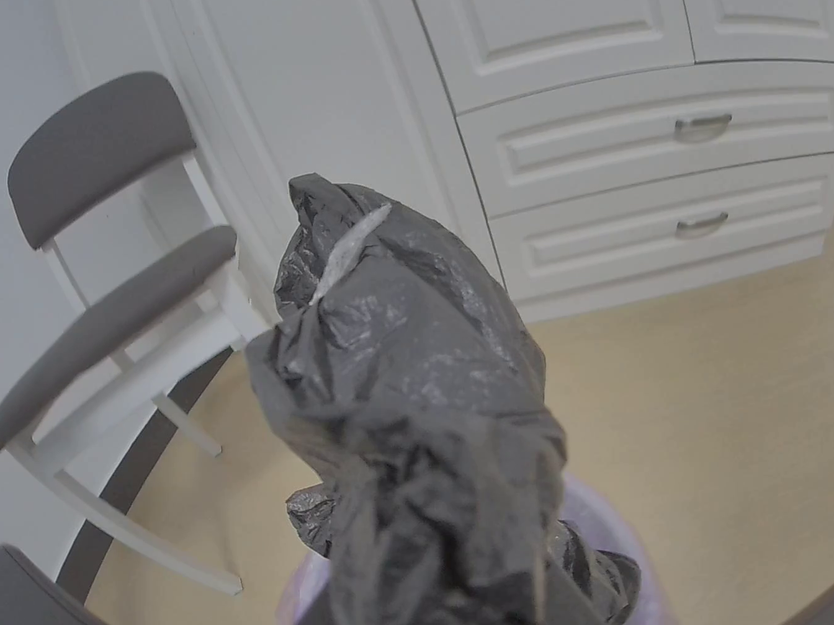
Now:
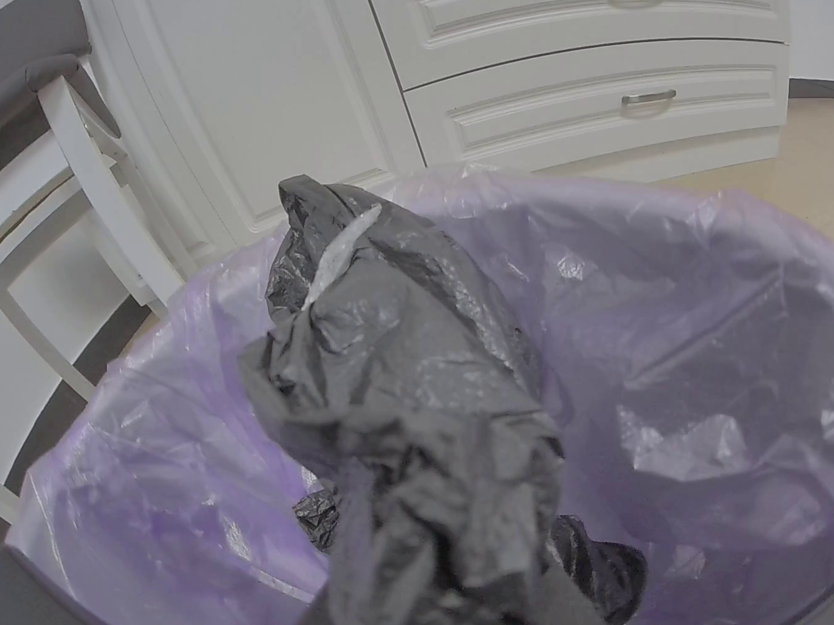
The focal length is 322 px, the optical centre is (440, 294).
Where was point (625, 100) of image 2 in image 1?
[681, 225]
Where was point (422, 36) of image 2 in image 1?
[507, 173]
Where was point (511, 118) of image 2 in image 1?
[578, 242]
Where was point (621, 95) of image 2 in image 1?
[677, 221]
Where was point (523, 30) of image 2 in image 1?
[596, 169]
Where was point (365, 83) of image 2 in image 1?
[455, 210]
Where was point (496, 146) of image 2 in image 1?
[563, 264]
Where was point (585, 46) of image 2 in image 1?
[650, 181]
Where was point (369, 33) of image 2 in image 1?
[461, 169]
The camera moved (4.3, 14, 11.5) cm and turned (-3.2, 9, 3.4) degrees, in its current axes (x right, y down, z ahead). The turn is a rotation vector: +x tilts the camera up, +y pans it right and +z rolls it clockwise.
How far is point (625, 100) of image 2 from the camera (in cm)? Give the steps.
Same point in image 1: (681, 225)
Lens distortion: too large to triangulate
Depth ≈ 43.7 cm
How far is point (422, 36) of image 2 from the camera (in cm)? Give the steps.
Same point in image 1: (507, 173)
Lens distortion: too large to triangulate
Depth ≈ 38.2 cm
